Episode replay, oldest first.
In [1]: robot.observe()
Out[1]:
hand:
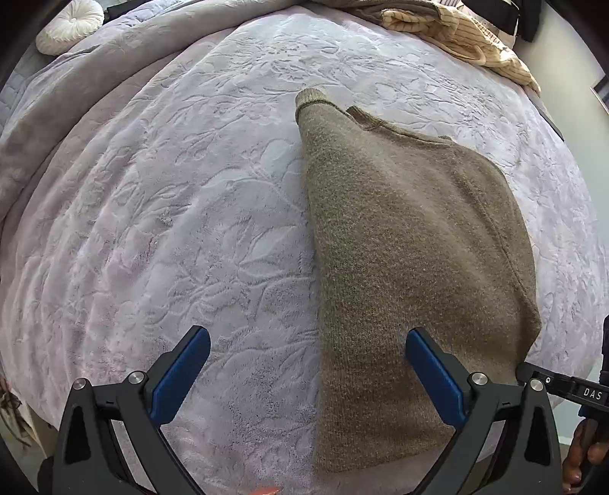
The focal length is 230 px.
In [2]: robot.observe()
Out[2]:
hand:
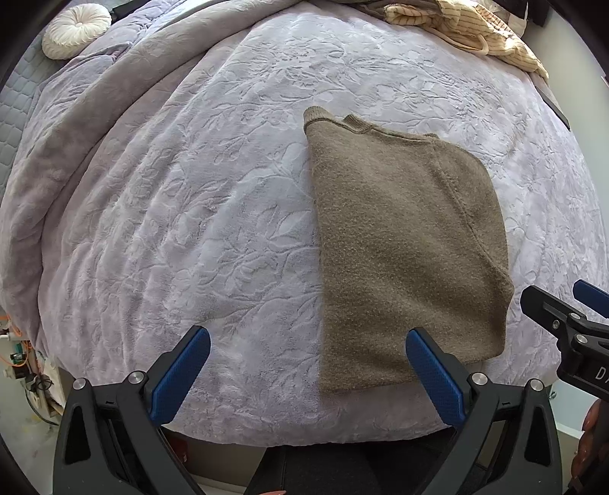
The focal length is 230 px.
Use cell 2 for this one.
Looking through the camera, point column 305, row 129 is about 243 mm away.
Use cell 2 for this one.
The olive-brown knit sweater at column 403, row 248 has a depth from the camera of 189 mm.
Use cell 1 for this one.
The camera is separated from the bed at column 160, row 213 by 182 mm.
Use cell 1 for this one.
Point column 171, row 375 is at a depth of 68 mm.
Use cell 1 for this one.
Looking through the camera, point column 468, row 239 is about 141 mm away.
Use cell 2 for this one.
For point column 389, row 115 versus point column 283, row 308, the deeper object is point column 389, row 115.
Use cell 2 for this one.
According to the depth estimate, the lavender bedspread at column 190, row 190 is 264 mm from the camera.
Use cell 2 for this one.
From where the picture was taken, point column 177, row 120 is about 280 mm away.
